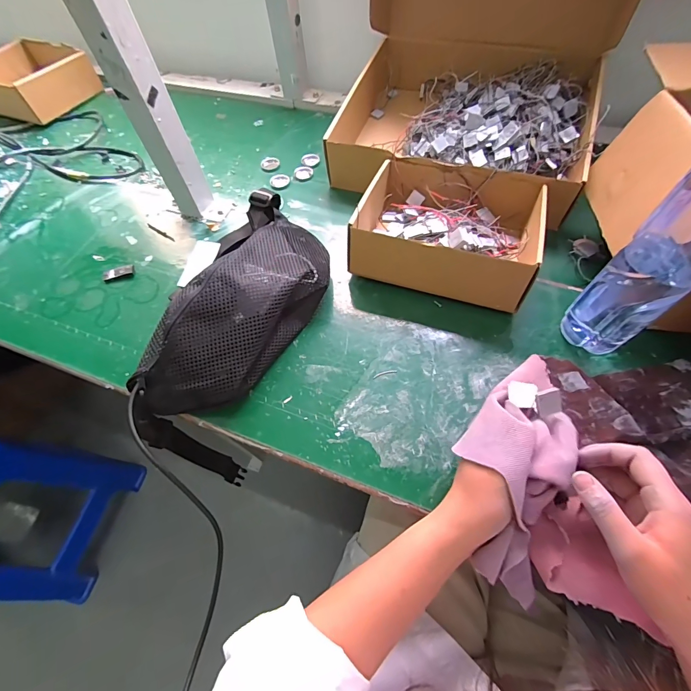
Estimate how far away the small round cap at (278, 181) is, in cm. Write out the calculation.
Edges: (269, 182), (290, 182)
Real span ≈ 3.5 cm
Apparent span = 290 − 269 = 21 px
Focal length ≈ 360 px
Distance = focal length × real span ÷ apparent span = 360 × 3.5 ÷ 21 = 60.0 cm
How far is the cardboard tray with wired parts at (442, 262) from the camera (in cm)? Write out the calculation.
Edges: (353, 213), (543, 259)
Real span ≈ 24.2 cm
Apparent span = √((543 − 353)² + (259 − 213)²) = 195 px
Distance = focal length × real span ÷ apparent span = 360 × 24.2 ÷ 195 = 44.7 cm
